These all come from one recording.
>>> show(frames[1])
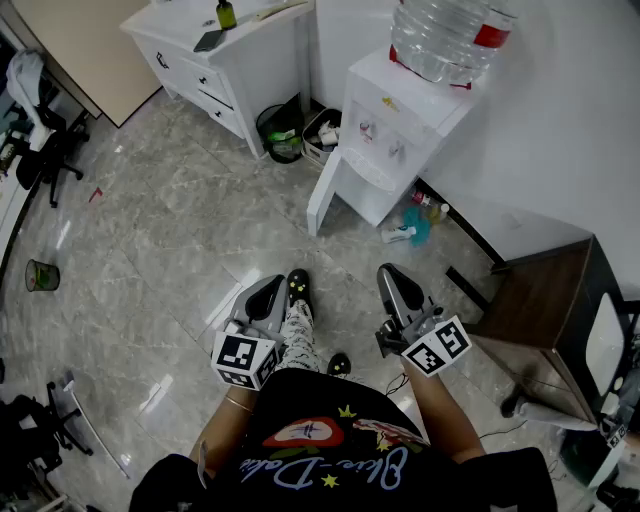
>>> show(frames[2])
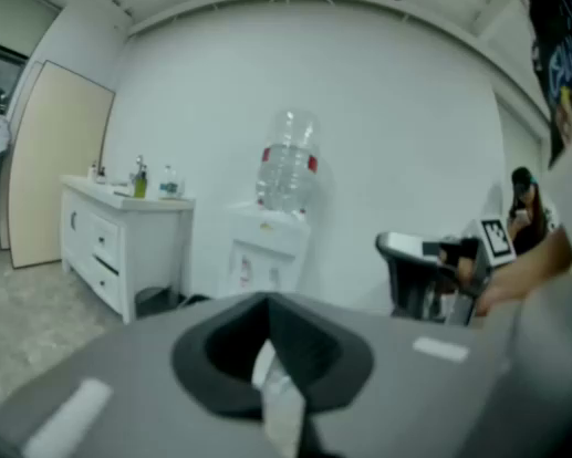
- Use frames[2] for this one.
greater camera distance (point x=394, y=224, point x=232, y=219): point x=394, y=224
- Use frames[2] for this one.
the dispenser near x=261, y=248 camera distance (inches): 25
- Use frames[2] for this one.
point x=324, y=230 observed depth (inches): 36
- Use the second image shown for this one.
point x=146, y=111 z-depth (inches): 36
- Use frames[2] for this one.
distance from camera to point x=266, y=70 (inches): 32
